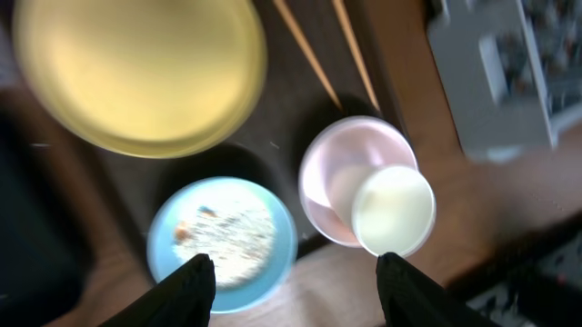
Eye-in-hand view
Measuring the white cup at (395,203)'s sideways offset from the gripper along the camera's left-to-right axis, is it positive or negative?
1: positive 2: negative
1

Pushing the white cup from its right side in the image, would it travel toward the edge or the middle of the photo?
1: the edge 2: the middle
2

